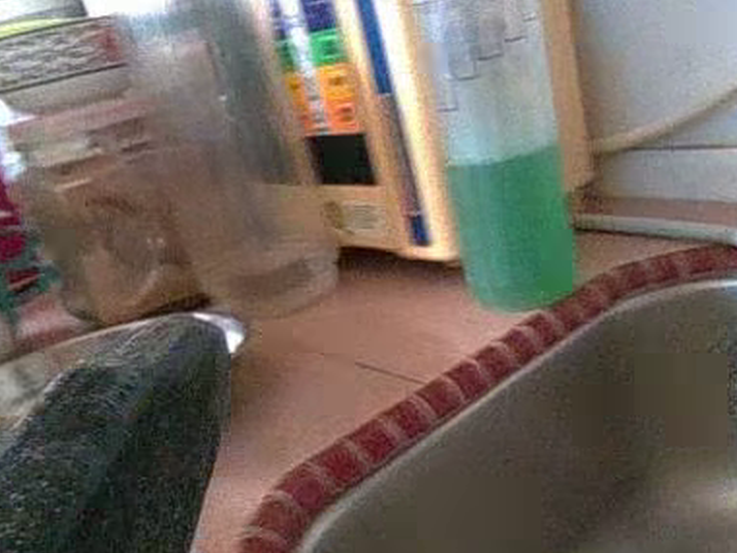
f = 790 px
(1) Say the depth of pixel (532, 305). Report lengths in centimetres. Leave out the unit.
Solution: 40.4
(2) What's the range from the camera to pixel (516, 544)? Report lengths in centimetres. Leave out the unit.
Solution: 37.3
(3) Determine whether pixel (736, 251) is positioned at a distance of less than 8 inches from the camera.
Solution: No.
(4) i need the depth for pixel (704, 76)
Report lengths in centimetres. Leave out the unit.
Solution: 46.8
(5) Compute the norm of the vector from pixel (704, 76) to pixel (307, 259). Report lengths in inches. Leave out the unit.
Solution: 10.6
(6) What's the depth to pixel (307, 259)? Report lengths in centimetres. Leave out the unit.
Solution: 49.6
